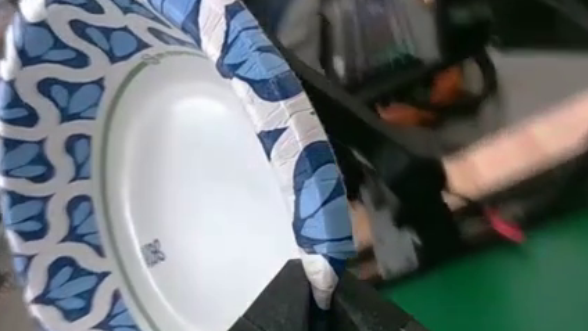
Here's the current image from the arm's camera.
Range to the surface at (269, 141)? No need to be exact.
approximately 10 centimetres

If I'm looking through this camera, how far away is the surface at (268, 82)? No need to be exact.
approximately 10 centimetres

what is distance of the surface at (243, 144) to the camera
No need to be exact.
approximately 14 centimetres

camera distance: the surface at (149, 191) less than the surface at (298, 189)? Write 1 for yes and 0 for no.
0

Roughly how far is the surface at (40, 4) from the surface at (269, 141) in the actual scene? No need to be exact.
approximately 10 centimetres

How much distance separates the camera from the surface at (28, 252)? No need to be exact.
approximately 17 centimetres

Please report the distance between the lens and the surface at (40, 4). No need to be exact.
approximately 14 centimetres

